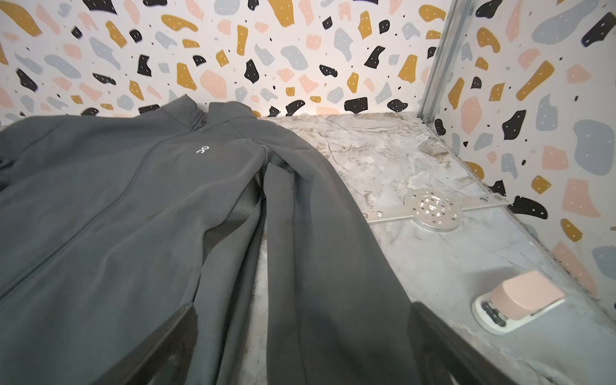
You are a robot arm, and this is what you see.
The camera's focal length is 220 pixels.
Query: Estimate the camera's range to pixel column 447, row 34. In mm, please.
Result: Around 427 millimetres.
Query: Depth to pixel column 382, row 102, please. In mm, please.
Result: Around 521 millimetres.
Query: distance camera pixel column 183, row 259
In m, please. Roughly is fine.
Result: Around 0.22 metres.
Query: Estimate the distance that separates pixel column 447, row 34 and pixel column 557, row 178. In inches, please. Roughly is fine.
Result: Around 12 inches.
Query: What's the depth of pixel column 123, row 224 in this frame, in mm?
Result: Around 259 millimetres.
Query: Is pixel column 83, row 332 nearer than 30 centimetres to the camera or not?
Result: Yep.
